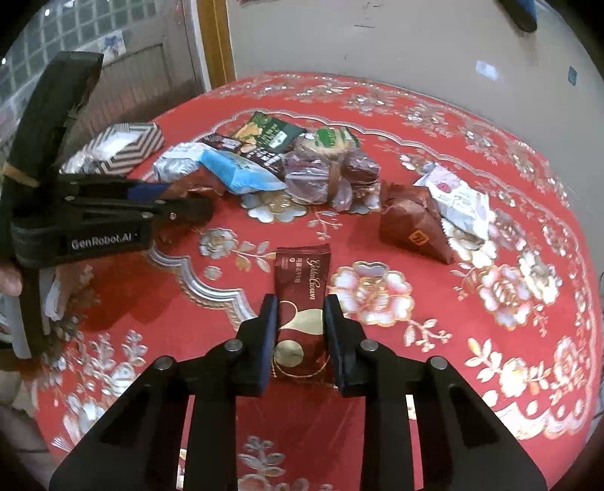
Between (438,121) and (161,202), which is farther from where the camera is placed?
(438,121)

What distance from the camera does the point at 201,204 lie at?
15.9 centimetres

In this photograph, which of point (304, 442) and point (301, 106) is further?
point (301, 106)

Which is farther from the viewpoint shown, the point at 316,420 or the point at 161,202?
the point at 161,202

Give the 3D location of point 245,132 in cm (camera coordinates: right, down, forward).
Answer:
(-6.3, -13.3, 24.2)

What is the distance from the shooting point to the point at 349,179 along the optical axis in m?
0.156

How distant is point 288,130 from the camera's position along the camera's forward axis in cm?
21.9

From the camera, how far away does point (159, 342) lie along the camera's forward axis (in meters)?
0.118

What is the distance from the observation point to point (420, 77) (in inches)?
15.72

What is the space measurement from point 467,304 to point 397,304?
0.055 m

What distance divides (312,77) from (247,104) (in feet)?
0.818

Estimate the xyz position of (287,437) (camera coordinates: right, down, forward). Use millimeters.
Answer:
(-6, 95, 87)

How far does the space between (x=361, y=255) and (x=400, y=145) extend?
0.576ft

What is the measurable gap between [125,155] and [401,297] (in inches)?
13.52

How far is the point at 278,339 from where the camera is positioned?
10.8cm

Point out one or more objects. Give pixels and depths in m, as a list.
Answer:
- Golden Crown sachet (302, 302): 0.121 m

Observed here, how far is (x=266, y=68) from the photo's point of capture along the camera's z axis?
23.26 inches

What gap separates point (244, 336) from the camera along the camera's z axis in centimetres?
8.7
